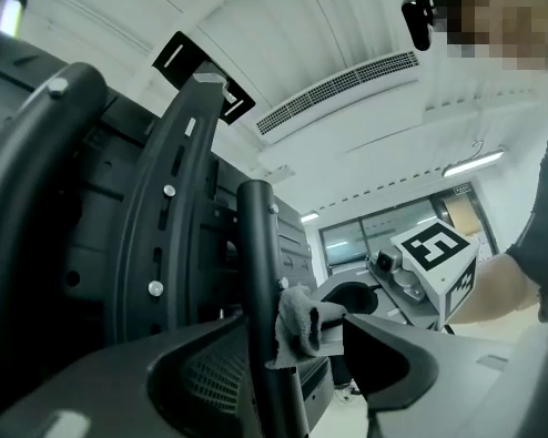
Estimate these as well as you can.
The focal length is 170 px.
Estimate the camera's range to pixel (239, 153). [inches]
Around 75.9 in.
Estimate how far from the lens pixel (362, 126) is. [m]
Pixel (362, 126) sits about 1.307 m away.
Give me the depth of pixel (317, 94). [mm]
Approximately 1096 mm.
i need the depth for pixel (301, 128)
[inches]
54.4 in, roughly.
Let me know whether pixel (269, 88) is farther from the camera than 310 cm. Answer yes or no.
No
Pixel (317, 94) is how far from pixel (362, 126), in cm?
Estimated: 52.2 cm.
